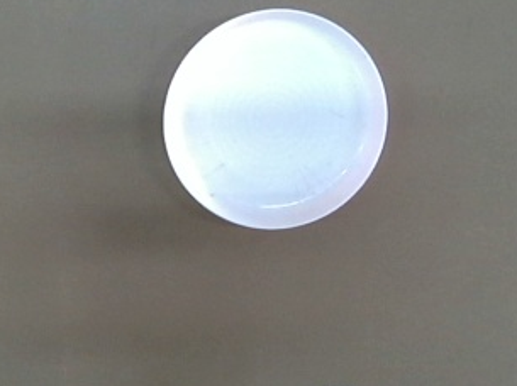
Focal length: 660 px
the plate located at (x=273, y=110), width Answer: 19 cm wide.
